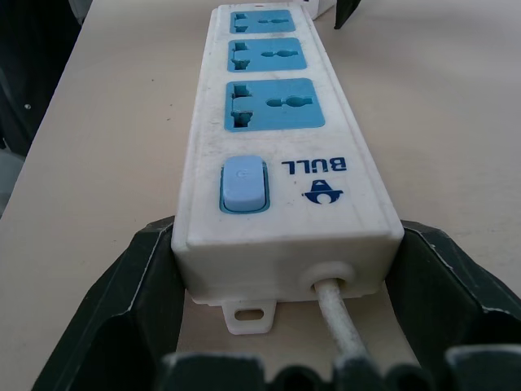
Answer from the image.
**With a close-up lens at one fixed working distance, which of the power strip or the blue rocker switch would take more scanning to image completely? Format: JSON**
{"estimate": "the power strip"}

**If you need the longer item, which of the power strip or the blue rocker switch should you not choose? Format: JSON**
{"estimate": "the blue rocker switch"}

